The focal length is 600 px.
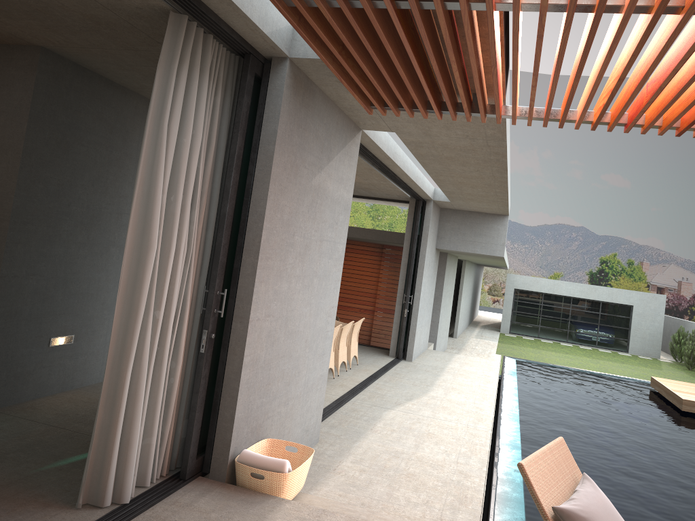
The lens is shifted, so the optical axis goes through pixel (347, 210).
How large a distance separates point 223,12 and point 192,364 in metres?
2.35

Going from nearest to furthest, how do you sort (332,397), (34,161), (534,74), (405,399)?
1. (534,74)
2. (34,161)
3. (332,397)
4. (405,399)

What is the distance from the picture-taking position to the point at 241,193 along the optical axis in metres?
4.30

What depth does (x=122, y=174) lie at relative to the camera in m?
6.03

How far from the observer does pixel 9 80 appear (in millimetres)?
4904

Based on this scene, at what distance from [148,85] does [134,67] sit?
605 mm

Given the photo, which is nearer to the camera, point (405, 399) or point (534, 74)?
point (534, 74)

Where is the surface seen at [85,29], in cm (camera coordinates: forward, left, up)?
(428, 187, 129)

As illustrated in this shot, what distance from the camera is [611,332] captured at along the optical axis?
2686 centimetres

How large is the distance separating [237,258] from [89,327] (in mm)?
2477

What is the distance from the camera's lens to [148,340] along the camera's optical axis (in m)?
3.60

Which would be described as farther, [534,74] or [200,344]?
[200,344]

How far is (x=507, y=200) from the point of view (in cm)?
1060

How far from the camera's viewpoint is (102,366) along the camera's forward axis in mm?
6062

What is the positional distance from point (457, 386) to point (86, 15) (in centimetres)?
827

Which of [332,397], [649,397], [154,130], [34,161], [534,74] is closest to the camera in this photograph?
[534,74]

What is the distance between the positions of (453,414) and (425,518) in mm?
3543

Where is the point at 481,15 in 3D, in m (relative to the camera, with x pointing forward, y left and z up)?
(3.14, -0.70, 1.02)

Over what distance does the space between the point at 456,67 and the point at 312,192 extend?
202 cm

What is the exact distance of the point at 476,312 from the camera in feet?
114

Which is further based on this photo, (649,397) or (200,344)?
(649,397)

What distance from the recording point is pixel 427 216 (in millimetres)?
12171

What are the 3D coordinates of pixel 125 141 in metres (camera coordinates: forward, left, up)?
(6.02, 2.22, 0.69)
